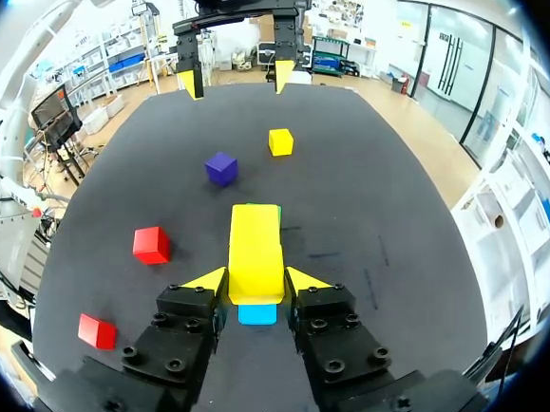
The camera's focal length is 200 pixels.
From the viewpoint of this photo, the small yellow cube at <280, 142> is 289 millimeters away.
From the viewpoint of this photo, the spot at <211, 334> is 65 millimeters away.
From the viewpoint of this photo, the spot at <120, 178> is 262 millimeters away.
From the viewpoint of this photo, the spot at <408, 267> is 199 millimeters away.
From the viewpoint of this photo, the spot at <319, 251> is 213 millimeters away.
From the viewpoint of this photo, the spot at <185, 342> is 52 millimeters away.
